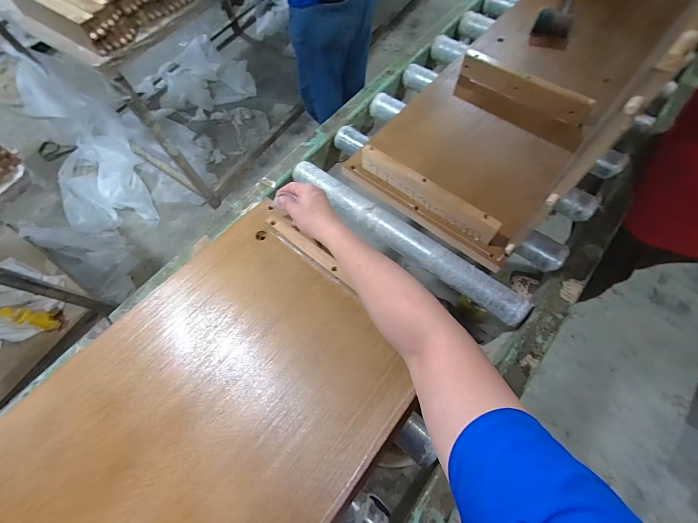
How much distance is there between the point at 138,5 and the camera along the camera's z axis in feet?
2.77

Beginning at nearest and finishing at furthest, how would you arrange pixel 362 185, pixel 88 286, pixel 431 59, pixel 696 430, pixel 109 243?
1. pixel 362 185
2. pixel 431 59
3. pixel 696 430
4. pixel 88 286
5. pixel 109 243

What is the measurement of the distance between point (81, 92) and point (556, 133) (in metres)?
2.07

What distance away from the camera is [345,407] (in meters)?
0.41

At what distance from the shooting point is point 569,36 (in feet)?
2.65

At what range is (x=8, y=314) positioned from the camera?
3.521 feet

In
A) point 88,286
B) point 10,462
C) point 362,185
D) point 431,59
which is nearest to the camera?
point 10,462

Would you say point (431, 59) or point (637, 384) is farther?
point (637, 384)

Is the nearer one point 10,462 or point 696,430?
point 10,462

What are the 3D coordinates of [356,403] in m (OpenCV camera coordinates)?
(0.009, 0.187, 0.408)

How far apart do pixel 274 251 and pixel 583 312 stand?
1.35 m

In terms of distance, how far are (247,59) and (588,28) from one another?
1919 mm

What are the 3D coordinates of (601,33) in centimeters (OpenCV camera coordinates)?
(62.8, -56.7, 76.9)

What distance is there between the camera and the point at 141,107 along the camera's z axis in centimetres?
105.1

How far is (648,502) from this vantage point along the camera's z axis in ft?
3.43

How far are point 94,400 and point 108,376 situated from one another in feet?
0.10

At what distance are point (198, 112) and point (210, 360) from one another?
1943mm

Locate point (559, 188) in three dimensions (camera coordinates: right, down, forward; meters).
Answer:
(0.272, -0.094, 0.399)

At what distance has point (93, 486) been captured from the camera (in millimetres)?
367

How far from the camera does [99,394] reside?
16.25 inches

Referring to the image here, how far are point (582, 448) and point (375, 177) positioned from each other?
1239 mm

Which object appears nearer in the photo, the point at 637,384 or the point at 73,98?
the point at 637,384

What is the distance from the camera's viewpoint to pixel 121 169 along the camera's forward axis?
1646 millimetres
